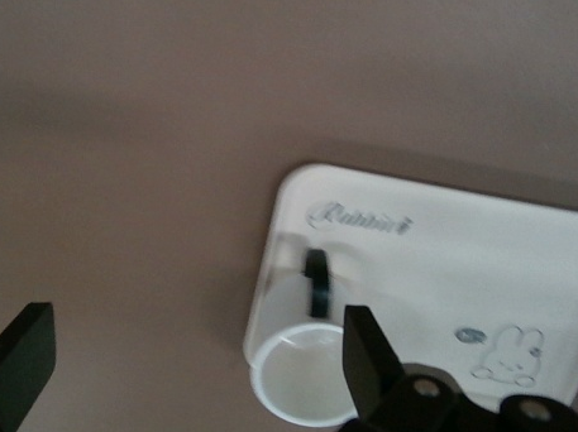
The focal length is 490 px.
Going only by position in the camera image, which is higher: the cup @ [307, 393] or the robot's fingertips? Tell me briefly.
The robot's fingertips are higher in the camera image.
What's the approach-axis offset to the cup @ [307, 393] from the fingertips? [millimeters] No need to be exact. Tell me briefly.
Roughly 220 mm ahead of the tips.
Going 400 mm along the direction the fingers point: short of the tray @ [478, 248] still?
No
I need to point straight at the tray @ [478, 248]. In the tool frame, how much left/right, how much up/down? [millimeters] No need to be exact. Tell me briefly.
You'd move 226 mm right and 49 mm down.
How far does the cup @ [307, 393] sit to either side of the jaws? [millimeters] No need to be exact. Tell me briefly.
Around 74 mm right.
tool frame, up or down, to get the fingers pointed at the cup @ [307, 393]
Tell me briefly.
Move the gripper down.
